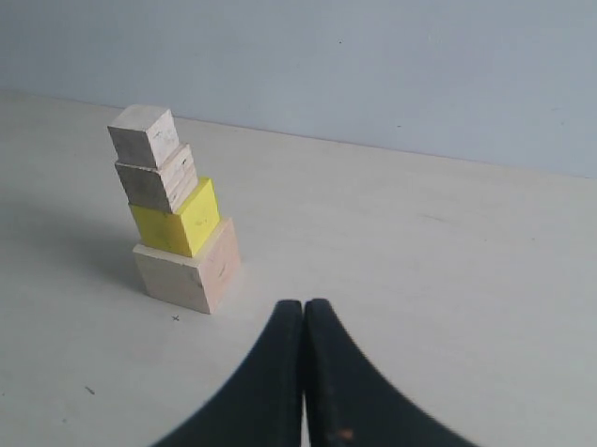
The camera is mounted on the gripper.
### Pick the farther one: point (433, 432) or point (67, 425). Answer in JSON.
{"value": "point (67, 425)"}

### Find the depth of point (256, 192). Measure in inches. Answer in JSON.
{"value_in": 26.3}

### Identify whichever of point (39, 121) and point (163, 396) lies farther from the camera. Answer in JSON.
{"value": "point (39, 121)"}

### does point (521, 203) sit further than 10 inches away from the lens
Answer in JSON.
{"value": true}

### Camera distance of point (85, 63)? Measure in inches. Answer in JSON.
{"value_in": 32.5}

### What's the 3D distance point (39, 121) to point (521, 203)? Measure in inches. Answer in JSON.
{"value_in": 32.5}

